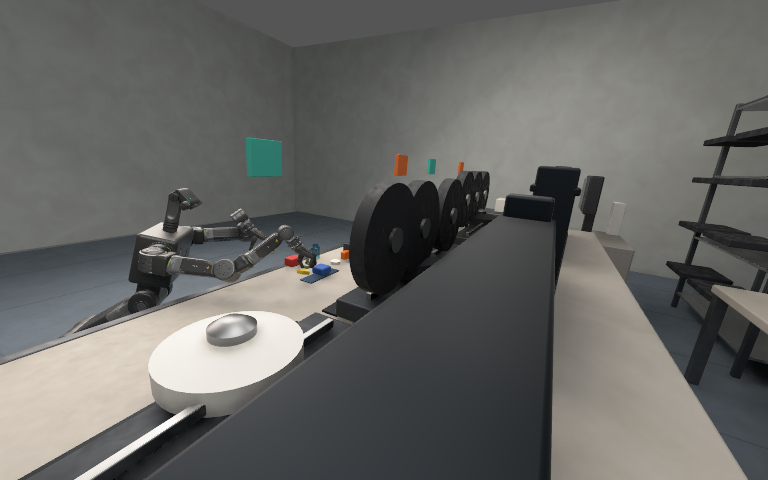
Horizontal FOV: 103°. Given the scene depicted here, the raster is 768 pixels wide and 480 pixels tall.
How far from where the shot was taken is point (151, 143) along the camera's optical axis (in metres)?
5.23

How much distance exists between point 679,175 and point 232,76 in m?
8.03

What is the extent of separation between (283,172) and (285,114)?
140.8 centimetres

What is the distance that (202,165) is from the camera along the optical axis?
6.04 metres

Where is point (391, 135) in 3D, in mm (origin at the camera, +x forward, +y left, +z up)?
(6659, -163, 2265)

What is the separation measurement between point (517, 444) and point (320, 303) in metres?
1.31

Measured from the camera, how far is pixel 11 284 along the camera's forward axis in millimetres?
3165

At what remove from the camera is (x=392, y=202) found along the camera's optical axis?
44.34 inches

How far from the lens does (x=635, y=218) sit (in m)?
4.91

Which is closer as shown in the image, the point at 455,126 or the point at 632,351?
the point at 632,351

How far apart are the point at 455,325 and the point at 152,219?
6.70 m

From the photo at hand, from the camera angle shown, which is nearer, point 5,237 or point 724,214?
point 5,237

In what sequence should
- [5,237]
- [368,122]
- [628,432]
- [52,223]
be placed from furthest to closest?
[368,122] → [52,223] → [5,237] → [628,432]

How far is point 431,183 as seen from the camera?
4.751 ft

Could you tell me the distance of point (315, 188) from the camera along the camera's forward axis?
7951 millimetres

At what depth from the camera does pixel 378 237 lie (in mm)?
1079

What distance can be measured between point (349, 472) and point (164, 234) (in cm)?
173.7

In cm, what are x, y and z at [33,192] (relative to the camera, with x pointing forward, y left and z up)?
(414.1, 472.4, 64.0)

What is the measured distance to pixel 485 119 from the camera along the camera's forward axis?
224.36 inches

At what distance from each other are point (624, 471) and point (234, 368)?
90.5 cm

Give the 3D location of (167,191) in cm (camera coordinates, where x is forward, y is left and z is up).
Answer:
(557.9, 393.1, 88.1)

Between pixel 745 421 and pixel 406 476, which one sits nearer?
pixel 406 476

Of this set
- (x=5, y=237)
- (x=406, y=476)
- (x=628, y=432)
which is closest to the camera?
(x=406, y=476)
